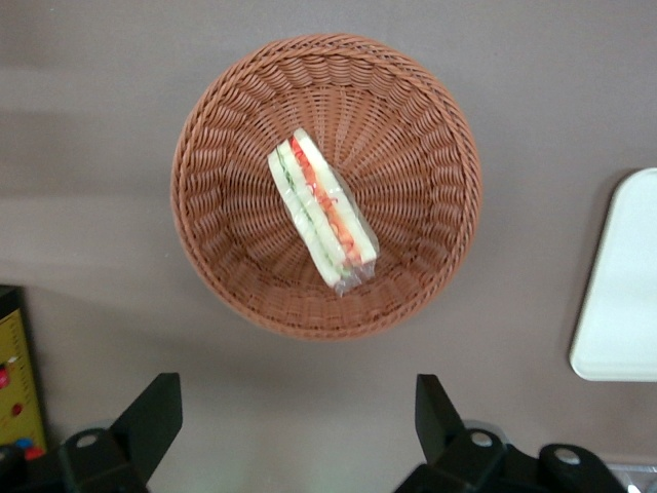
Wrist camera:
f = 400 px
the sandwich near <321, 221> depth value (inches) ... 13
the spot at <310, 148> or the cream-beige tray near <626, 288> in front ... spot at <310, 148>
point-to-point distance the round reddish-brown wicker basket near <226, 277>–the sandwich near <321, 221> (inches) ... 6
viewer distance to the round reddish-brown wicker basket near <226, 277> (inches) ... 16
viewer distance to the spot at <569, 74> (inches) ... 15
